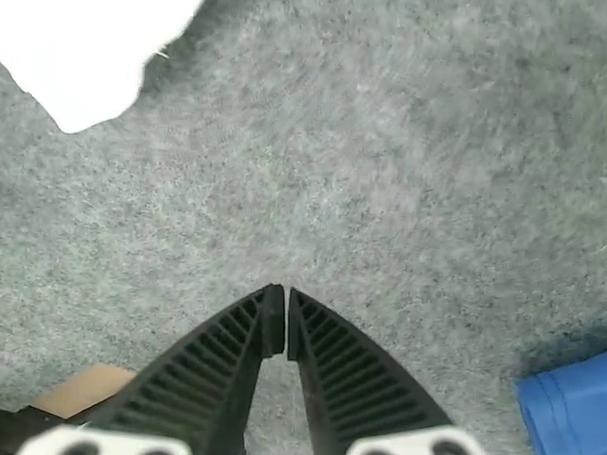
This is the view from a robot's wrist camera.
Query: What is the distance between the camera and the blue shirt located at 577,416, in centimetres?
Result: 23.7 cm.
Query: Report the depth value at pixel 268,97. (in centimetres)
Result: 20.1 cm.
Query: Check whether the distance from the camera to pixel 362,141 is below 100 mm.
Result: No.
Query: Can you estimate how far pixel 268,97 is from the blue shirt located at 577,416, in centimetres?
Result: 22.3 cm.
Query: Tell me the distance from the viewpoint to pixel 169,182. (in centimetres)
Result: 21.7 cm.
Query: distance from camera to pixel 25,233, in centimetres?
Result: 22.8 cm.
